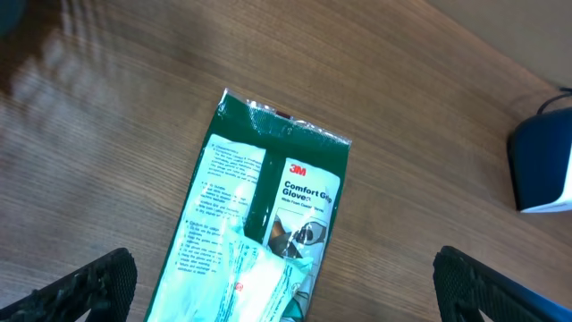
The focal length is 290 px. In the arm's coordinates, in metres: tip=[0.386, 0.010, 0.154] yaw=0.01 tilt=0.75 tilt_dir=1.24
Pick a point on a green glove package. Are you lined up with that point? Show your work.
Green glove package: pixel (253, 233)
Spot straight below the gripper: (233, 246)
Offset right in the image ≈ 0.016 m
Offset up in the image ≈ 0.011 m
Image right, in the arm's axes = (cos(yaw), sin(yaw)) = (cos(0.01), sin(0.01)) = (1.000, 0.010)
Image up, in the arm's axes = (-sin(yaw), cos(yaw)) = (-0.010, 1.000)
Move = offset right × image right + offset up × image up = 0.016 × (1.000, 0.010) + 0.011 × (-0.010, 1.000) = (0.016, 0.011) m
Goal = tip + move = (0.386, 0.010) + (0.016, 0.011) = (0.402, 0.021) m
Distance to move = √(0.016² + 0.011²) = 0.019 m
Lined up (within 0.02 m)? 0.019 < 0.02, so yes
